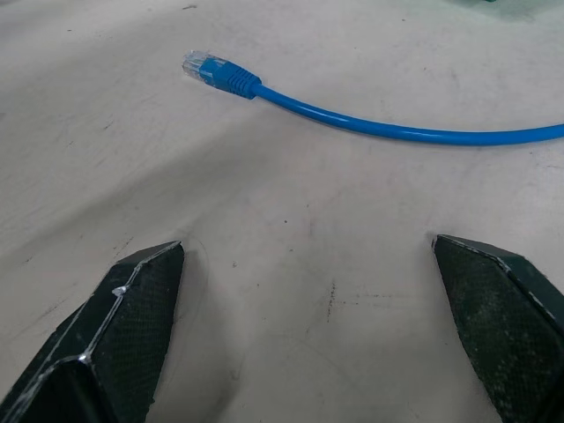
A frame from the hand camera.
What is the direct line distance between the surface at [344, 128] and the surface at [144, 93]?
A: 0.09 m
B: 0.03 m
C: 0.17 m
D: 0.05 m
A: 0.09 m
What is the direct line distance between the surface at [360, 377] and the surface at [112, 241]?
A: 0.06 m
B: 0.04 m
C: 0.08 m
C: 0.08 m
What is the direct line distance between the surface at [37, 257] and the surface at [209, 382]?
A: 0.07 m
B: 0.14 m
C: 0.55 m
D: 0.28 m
A: 0.07 m
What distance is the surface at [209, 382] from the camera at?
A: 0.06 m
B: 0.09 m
B: 0.09 m
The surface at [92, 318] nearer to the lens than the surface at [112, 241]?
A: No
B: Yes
B: Yes
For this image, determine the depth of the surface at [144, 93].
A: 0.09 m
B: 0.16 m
B: 0.16 m
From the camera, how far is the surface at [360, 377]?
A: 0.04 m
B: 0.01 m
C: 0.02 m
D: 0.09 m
D: 0.09 m
